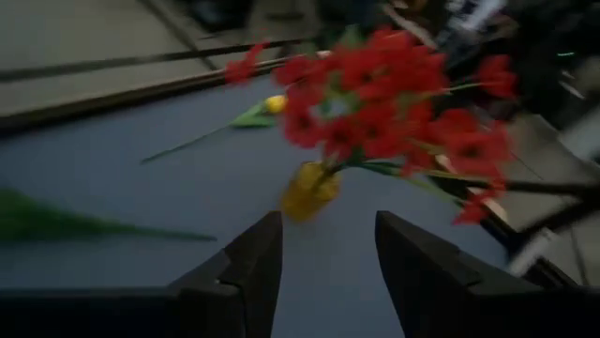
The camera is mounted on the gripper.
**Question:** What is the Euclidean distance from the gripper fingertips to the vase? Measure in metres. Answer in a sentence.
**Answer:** The fingertips are 0.336 meters from the vase.

